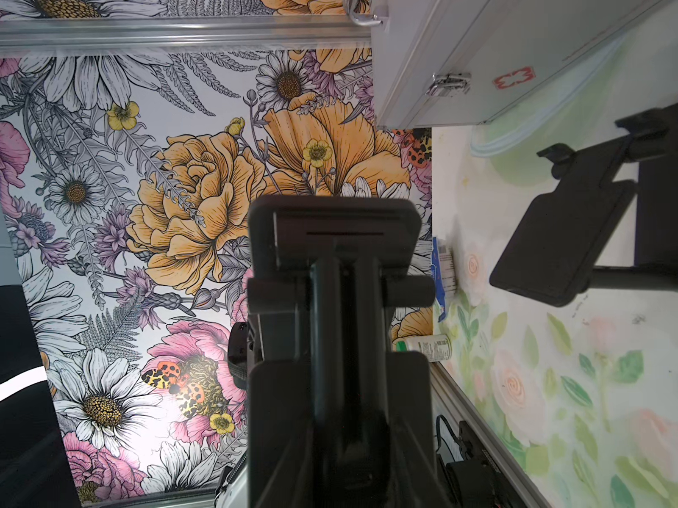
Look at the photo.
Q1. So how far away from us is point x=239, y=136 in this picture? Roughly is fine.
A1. about 65 cm

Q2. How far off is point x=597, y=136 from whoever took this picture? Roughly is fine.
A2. about 24 cm

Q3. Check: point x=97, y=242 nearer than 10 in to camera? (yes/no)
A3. no

